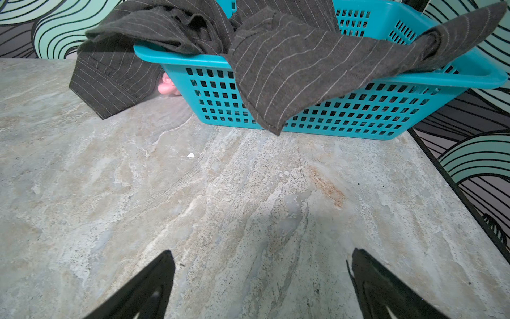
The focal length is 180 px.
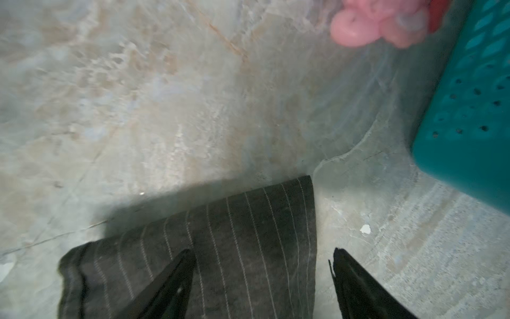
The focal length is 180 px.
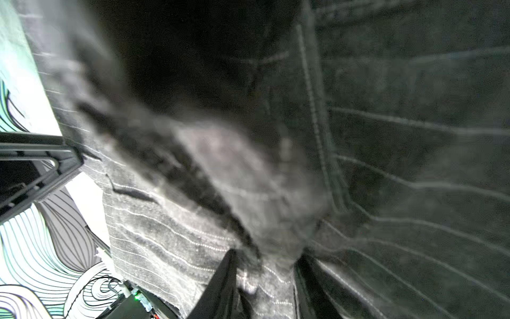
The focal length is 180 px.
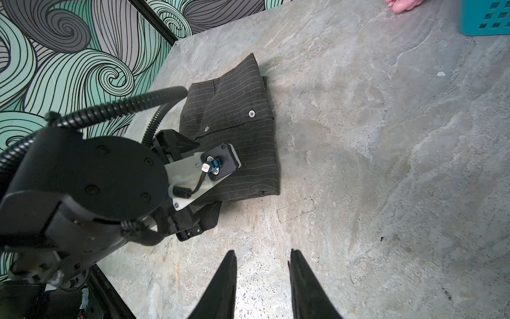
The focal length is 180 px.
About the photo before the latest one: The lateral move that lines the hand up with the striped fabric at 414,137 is 3.9 centimeters right.
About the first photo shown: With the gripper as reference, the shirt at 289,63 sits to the right.
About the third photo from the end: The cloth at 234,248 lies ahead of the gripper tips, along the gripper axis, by 0.7 centimeters.
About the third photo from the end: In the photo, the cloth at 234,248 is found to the left of the gripper.
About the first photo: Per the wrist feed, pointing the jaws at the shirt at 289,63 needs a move up.
